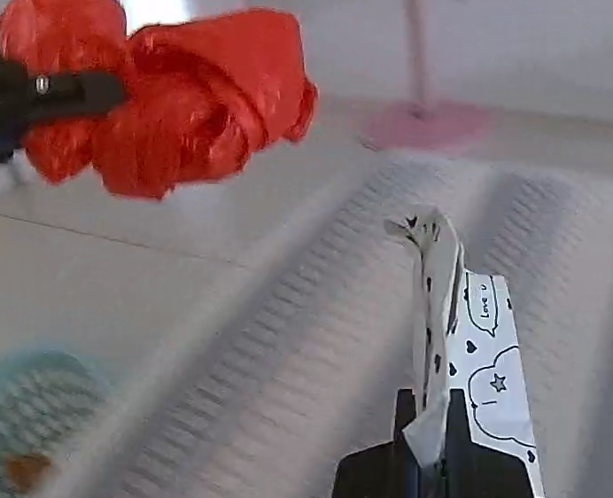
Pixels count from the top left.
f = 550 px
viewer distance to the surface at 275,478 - 27 cm
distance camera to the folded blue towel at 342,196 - not in view
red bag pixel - 177,93
